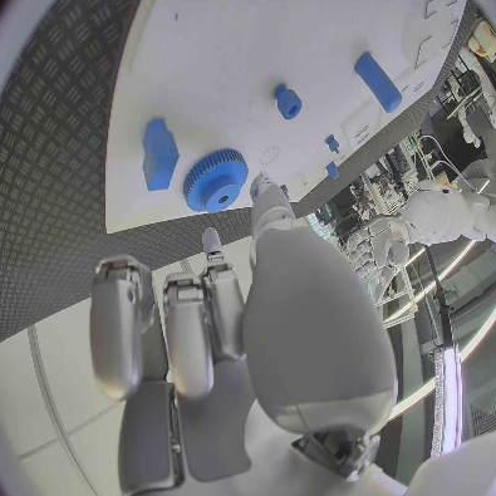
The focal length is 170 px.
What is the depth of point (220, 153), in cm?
11.9
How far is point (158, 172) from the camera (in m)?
0.072
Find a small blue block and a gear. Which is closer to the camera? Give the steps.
Small blue block: at (158, 155), depth ~ 6.5 cm
Gear: at (215, 181), depth ~ 12.8 cm
Depths: 6.5 < 12.8
Closer to the camera: small blue block
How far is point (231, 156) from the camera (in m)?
0.125
